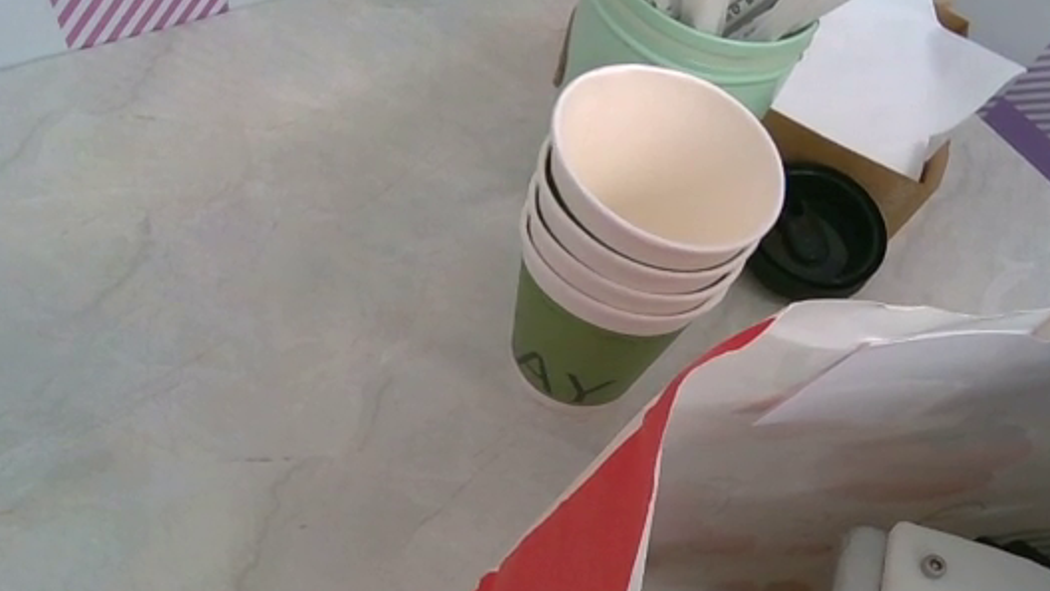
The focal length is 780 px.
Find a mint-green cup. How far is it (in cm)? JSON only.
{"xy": [619, 28], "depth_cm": 33.3}
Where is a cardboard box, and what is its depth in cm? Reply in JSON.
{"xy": [897, 196], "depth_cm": 48.0}
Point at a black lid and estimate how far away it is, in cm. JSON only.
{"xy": [822, 251], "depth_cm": 47.5}
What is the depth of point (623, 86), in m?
0.294
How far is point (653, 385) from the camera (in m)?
0.417
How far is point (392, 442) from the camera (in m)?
0.361
